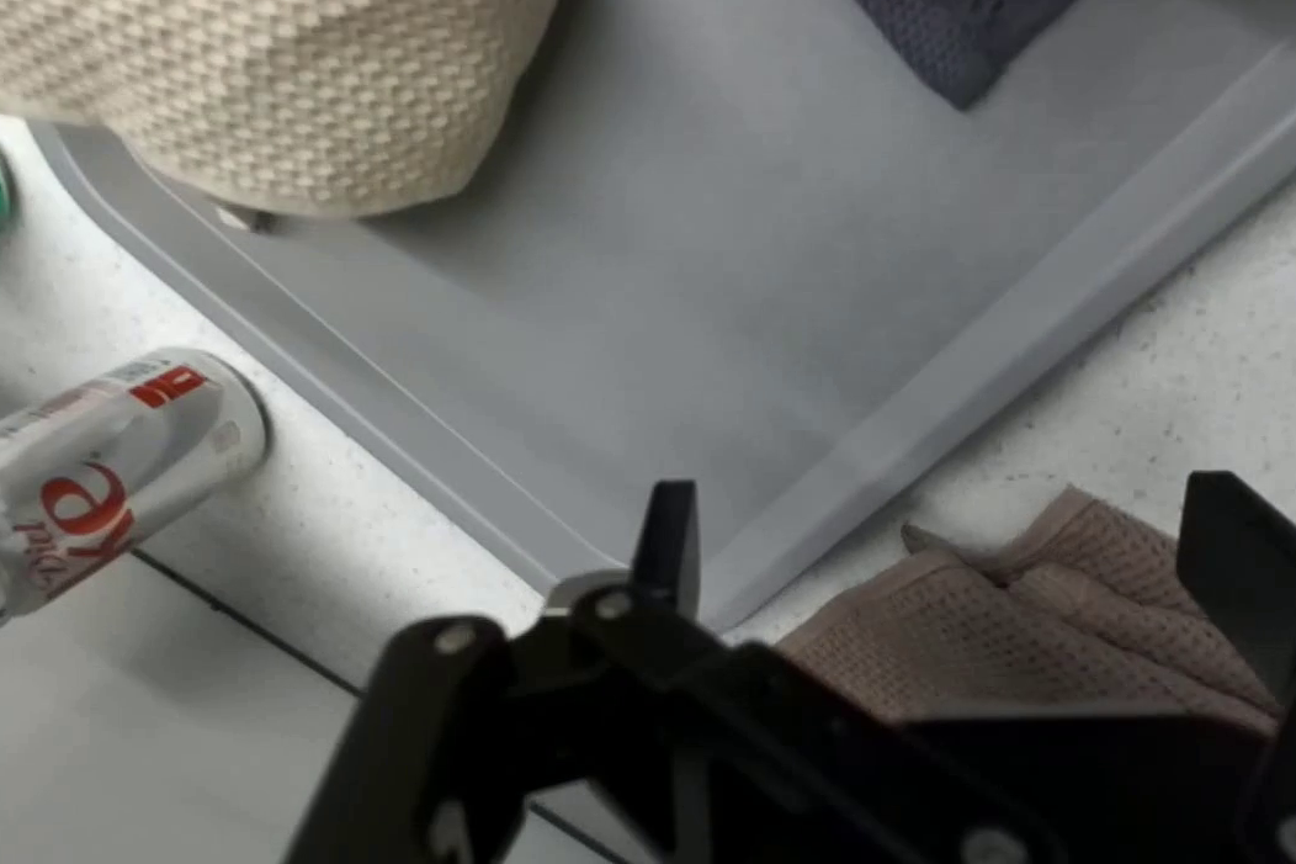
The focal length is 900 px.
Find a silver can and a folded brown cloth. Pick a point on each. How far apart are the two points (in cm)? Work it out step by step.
Silver can: at (122, 483), depth ≈ 29.8 cm
Folded brown cloth: at (1020, 630), depth ≈ 24.4 cm
Gap across the image ≈ 28.4 cm
Depth gap = 29.8 - 24.4 = 5.4 cm
Straight-line distance = √(gap across the image² + depth gap²) = √(28.4² + 5.4²) = 28.9 cm
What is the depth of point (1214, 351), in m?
0.237
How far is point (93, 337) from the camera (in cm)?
36.0
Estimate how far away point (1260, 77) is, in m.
0.204
